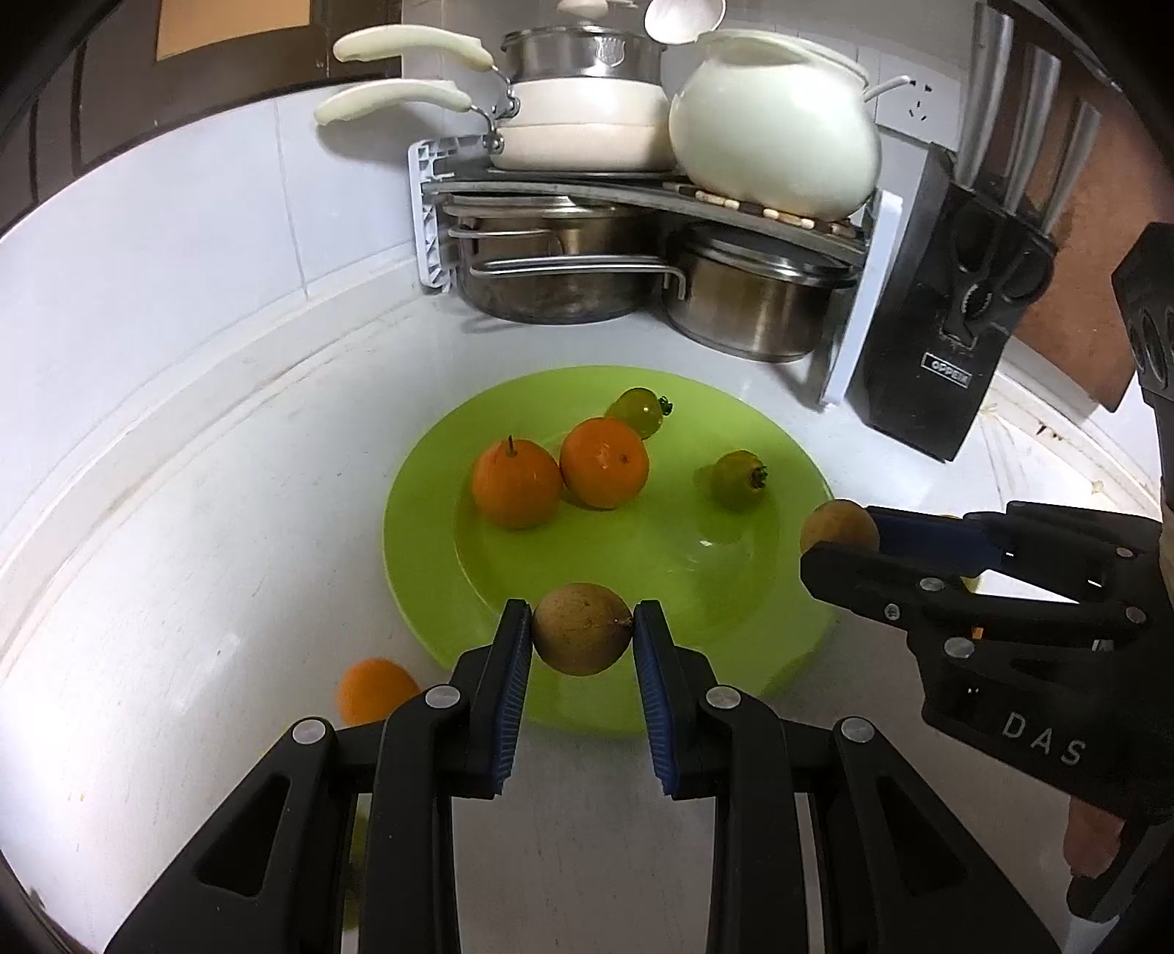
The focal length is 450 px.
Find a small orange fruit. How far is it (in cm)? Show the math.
Location: (601, 459)
Opposite edges: (582, 422), (625, 502)
Size in the image = sqrt((625 - 582)**2 + (502 - 422)**2) = 91 px
Physical size ~ 4.2 cm
Depth = focal length * physical size / size in the image = 450 * 4.2 / 91 = 20.8 cm
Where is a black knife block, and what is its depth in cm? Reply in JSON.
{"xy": [927, 382], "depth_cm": 24.6}
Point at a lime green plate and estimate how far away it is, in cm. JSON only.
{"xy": [723, 574], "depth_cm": 19.6}
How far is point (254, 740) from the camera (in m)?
0.132
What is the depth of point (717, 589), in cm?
19.1
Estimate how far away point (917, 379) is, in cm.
25.0
